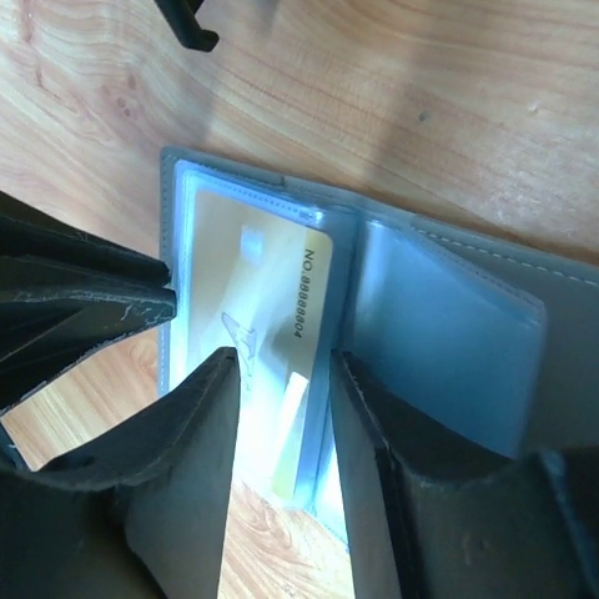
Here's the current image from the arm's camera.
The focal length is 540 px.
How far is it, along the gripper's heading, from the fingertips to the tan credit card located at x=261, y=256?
roughly 0.023 m
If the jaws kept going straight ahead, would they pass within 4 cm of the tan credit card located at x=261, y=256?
yes
